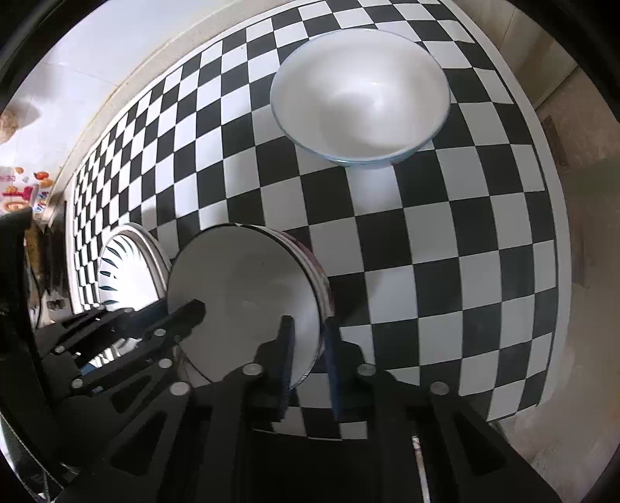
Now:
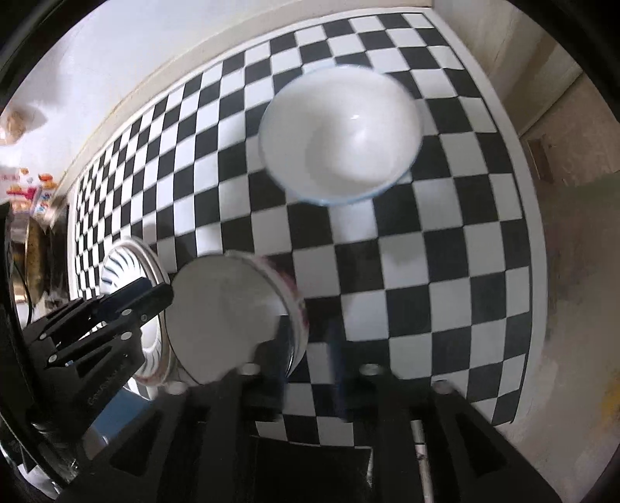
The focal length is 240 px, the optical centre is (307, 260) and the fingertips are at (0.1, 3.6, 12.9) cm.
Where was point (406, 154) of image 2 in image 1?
[433, 116]
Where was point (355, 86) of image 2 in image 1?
[372, 47]
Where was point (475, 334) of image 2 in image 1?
[505, 311]
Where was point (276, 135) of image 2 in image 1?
[290, 98]
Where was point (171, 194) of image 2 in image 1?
[171, 175]
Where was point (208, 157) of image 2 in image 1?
[211, 133]
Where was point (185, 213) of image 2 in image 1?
[186, 192]
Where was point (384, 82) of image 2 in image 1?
[403, 44]
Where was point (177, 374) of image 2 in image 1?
[184, 370]
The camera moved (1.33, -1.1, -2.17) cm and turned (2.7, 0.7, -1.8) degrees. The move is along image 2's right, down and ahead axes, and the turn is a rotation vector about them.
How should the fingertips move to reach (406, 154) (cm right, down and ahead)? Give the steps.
Match in image 1: (433, 116)
Lens distortion: too large to triangulate
Estimated depth ≈ 14.8 cm
Right of the camera ≈ 7.1 cm
Down from the camera ≈ -7.6 cm
From the fingertips = (right, down, depth) − fingertips = (7.1, -7.6, 14.8) − (0.1, 3.6, 12.9) = (7.0, -11.2, 1.9) cm
Would closing now pinch that exact spot? no
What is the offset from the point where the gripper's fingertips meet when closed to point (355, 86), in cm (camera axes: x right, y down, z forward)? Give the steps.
Match in image 1: (372, 47)
Lens distortion: too large to triangulate
Estimated depth ≈ 15.3 cm
Right of the camera ≈ 3.8 cm
Down from the camera ≈ -14.1 cm
From the fingertips = (right, down, depth) − fingertips = (3.8, -14.1, 15.3) − (0.1, 3.6, 12.9) = (3.7, -17.7, 2.4) cm
Would closing now pinch that exact spot? no
